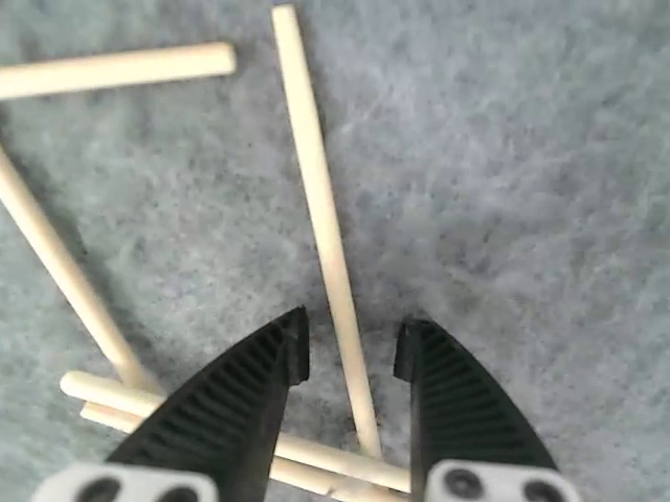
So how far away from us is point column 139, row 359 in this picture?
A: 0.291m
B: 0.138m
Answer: B
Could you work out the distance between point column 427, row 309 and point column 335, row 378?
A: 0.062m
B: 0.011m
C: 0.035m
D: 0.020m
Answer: C
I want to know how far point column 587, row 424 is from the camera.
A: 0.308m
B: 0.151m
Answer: B
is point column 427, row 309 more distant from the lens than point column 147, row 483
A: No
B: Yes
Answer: B
